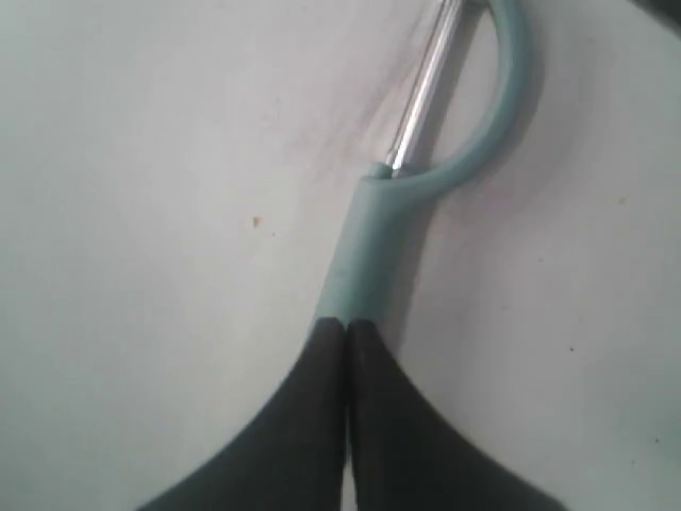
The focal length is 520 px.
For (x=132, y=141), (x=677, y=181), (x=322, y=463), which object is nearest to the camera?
(x=322, y=463)

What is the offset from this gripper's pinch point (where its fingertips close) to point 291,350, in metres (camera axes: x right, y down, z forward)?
(-0.015, 0.005, 0.045)

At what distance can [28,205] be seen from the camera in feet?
0.579

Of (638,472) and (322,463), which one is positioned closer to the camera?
(322,463)

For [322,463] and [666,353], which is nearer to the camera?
[322,463]

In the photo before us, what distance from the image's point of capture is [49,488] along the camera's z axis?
0.195 meters

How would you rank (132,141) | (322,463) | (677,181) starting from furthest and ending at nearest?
1. (132,141)
2. (677,181)
3. (322,463)

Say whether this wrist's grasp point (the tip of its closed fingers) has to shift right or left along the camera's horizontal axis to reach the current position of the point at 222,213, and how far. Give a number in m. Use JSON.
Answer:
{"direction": "left", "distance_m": 0.035}

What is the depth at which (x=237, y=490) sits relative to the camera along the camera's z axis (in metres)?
0.063

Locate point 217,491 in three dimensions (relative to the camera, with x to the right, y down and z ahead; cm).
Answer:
(-1.5, 3.1, 6.3)

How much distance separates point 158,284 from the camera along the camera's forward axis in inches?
6.73

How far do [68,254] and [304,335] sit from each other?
8.4 cm

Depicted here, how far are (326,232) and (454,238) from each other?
37 millimetres

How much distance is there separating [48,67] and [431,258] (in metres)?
0.133

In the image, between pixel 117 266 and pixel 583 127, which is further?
pixel 117 266

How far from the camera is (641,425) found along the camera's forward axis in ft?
0.482

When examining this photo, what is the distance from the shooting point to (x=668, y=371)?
0.469 ft

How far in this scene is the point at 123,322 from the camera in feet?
0.578

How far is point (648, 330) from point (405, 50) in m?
0.100

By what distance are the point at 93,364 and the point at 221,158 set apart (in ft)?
0.284

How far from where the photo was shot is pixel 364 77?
0.146 metres

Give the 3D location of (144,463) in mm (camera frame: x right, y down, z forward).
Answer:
(-68, 80, 184)

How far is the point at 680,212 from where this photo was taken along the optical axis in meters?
0.135

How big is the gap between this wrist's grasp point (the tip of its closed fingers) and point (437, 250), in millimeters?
49

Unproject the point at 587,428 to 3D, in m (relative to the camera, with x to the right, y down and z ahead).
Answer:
(0.070, 0.055, 0.150)

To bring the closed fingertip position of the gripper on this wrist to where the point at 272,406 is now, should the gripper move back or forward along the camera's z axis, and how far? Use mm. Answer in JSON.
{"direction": "back", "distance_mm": 35}

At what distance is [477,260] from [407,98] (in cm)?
4.9
